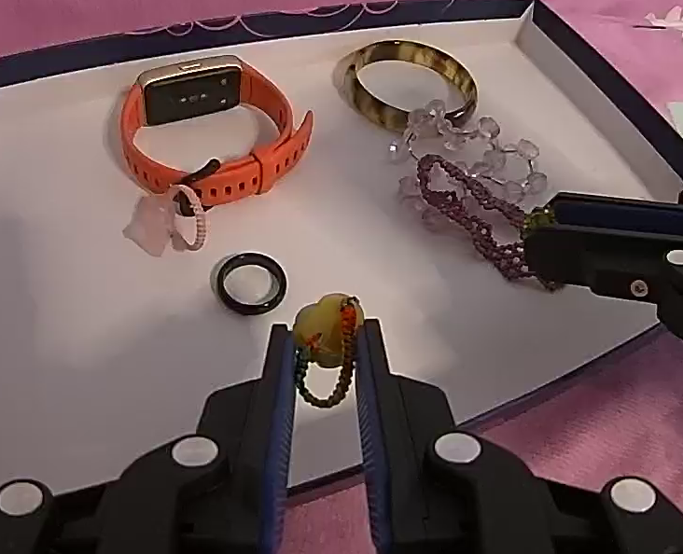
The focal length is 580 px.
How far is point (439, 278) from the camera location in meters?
0.198

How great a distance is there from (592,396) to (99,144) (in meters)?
0.204

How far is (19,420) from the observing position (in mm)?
145

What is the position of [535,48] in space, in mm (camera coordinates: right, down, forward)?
(109, -123, 286)

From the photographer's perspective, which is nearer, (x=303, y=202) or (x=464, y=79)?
(x=303, y=202)

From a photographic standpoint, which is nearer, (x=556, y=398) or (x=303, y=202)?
(x=556, y=398)

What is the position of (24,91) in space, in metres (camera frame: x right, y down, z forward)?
(-0.131, -0.073, 0.201)

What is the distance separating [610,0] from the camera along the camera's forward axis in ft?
1.263

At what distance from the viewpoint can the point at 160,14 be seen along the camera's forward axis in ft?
0.887

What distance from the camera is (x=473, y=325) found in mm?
190

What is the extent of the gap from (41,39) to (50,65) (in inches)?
2.89

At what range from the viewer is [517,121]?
0.256 meters

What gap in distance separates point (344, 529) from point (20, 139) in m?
0.186

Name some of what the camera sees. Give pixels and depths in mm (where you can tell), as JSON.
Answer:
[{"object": "black ring", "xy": [251, 284]}, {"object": "yellow charm", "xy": [327, 326], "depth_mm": 128}, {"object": "orange watch", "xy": [213, 133], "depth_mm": 219}, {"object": "pink charm", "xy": [160, 228], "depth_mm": 185}, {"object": "white tray", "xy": [54, 338], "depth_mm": 161}]

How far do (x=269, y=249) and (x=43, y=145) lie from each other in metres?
0.102

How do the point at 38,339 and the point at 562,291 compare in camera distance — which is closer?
the point at 38,339

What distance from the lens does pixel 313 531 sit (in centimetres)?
14.5

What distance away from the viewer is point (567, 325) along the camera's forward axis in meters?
0.194
